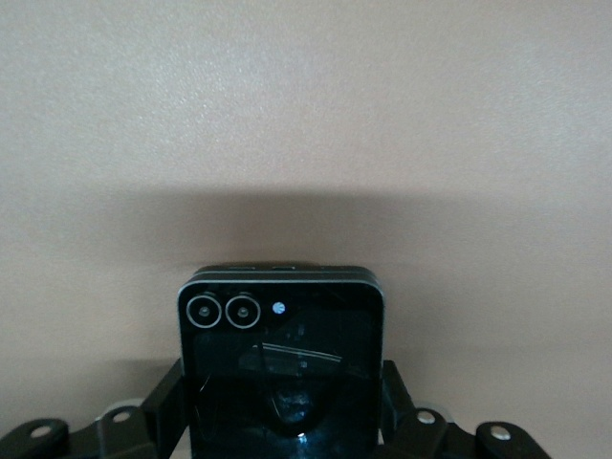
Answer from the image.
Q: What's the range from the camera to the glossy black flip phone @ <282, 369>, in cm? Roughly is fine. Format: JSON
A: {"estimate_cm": 13}
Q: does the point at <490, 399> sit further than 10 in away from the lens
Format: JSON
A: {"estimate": false}
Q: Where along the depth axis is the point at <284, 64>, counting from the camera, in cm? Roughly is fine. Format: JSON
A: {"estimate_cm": 14}
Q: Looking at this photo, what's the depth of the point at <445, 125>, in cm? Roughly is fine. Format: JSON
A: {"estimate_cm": 15}
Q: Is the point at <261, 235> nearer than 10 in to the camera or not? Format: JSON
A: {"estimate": true}
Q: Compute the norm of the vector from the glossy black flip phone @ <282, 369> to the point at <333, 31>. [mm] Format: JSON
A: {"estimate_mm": 123}
